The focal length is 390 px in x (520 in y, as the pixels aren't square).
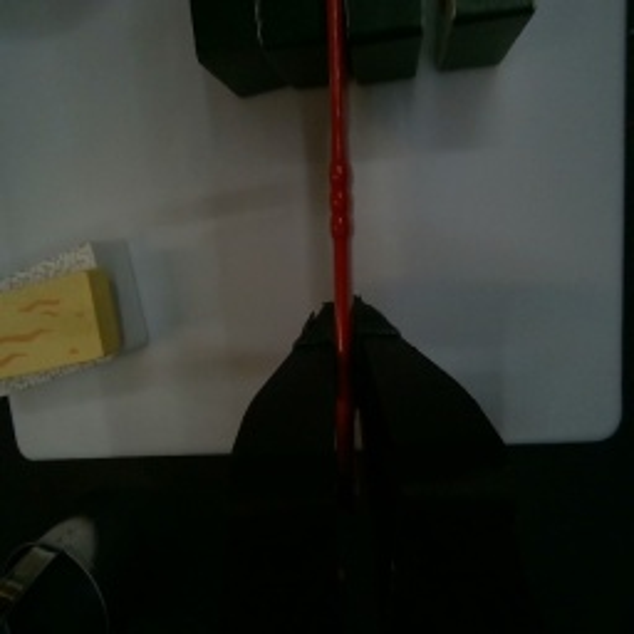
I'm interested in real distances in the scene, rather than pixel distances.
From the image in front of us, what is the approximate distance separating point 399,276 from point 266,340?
5.6 centimetres

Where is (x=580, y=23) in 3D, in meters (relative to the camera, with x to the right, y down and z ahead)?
(0.085, -0.071, 0.123)

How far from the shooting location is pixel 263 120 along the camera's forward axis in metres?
0.14

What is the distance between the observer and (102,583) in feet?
0.49

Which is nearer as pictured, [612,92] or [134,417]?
[612,92]

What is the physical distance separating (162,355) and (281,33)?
108 millimetres

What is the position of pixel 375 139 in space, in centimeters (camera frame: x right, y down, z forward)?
(2.1, -4.8, 14.0)

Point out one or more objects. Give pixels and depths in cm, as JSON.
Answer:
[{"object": "yellow block", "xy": [58, 325], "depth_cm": 13.1}]

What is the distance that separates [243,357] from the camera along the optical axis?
0.523 feet

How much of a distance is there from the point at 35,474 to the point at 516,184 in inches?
9.18

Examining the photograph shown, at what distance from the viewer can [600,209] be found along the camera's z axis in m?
0.13

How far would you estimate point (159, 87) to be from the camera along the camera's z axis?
5.95 inches

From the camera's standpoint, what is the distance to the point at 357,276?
147 millimetres

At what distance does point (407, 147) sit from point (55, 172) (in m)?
0.15

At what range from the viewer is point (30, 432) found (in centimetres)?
18.5

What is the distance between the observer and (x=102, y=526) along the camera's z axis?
0.541 feet

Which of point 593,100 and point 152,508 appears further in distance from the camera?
point 152,508
